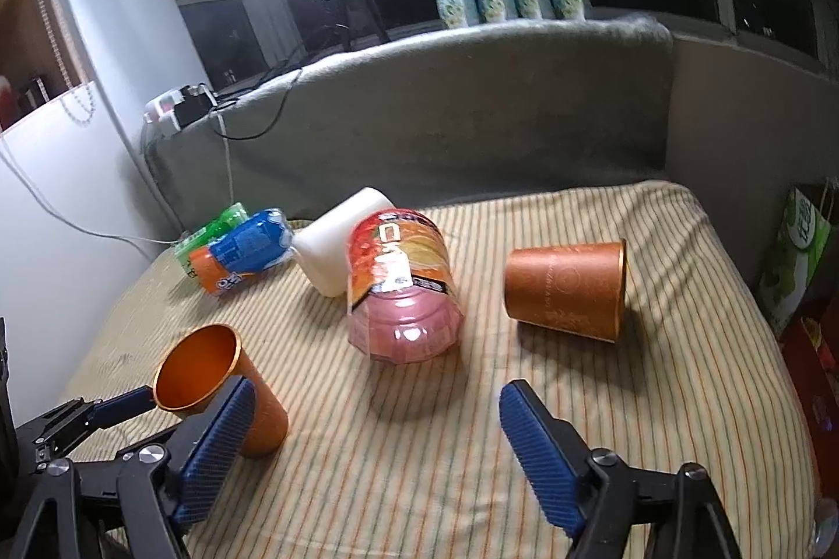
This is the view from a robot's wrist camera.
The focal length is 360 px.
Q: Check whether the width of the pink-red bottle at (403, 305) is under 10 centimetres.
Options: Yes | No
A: Yes
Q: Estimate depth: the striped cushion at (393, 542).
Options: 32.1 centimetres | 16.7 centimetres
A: 16.7 centimetres
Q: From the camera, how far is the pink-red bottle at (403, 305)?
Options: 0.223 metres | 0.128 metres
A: 0.223 metres
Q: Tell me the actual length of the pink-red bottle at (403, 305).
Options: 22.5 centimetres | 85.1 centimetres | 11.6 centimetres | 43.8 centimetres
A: 11.6 centimetres
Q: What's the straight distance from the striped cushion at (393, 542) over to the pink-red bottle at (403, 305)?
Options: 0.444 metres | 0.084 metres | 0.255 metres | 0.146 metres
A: 0.146 metres
